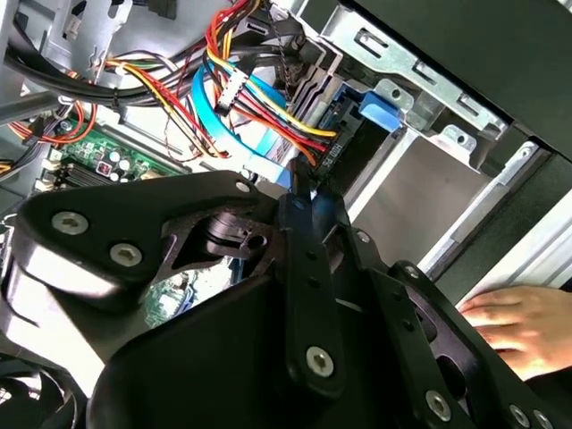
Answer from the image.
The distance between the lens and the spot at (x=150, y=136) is 30 cm.
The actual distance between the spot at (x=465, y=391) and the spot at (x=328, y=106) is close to 11 cm.
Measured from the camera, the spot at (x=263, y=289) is 9 cm away.
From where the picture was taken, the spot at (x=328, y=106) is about 15 cm away.
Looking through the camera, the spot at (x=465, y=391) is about 9 cm away.
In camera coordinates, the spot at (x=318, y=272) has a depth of 9 cm.
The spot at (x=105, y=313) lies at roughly 7 cm from the camera.
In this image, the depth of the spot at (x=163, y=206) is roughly 9 cm.
